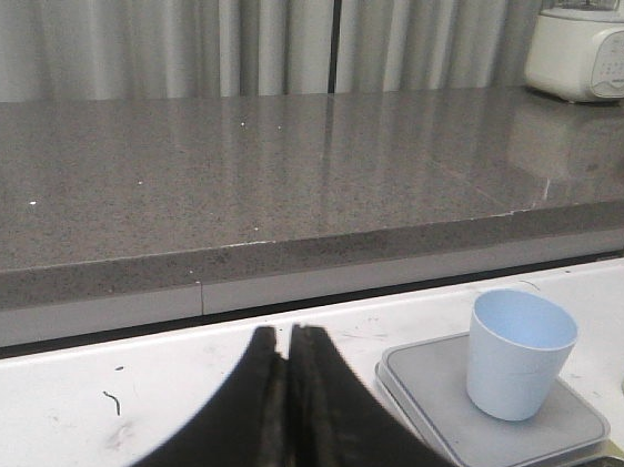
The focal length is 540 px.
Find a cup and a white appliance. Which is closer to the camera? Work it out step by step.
Cup: pixel (520, 353), depth ≈ 38.9 cm
White appliance: pixel (592, 47), depth ≈ 109.2 cm
Comparison: 38.9 < 109.2
Closer to the camera: cup
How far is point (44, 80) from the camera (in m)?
1.068
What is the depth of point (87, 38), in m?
1.028
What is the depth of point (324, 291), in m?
0.634
